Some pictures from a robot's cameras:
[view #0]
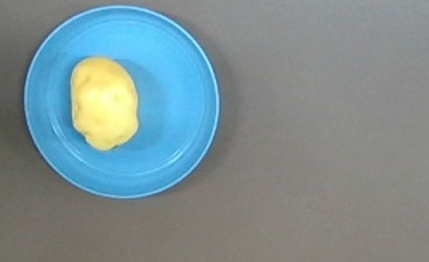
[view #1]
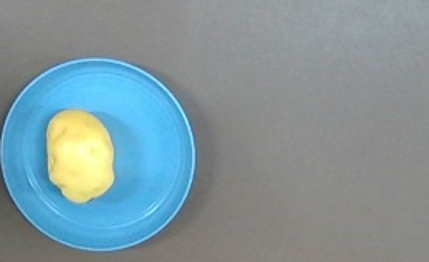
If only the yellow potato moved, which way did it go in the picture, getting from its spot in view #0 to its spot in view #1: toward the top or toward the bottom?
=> toward the bottom
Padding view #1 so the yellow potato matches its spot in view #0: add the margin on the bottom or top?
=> bottom
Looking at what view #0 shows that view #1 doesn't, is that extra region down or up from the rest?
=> down
